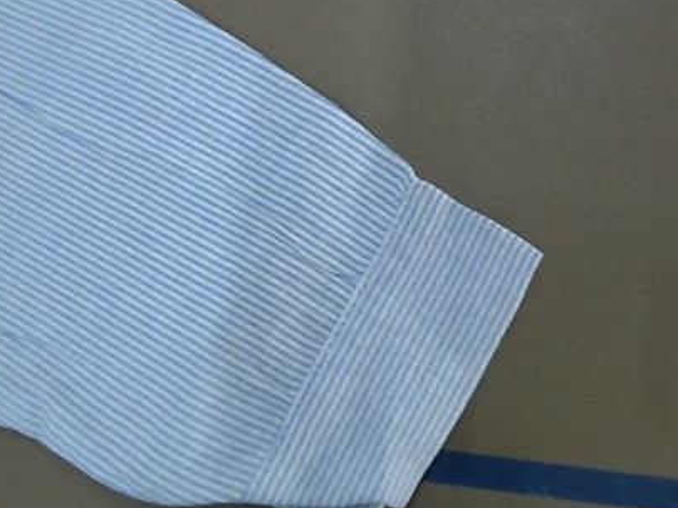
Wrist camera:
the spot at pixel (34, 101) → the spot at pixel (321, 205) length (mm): 98
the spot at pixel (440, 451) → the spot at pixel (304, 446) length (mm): 39
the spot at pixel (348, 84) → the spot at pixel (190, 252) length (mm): 69
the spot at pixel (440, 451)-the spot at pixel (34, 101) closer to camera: spot at pixel (440, 451)
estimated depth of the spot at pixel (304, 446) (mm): 219
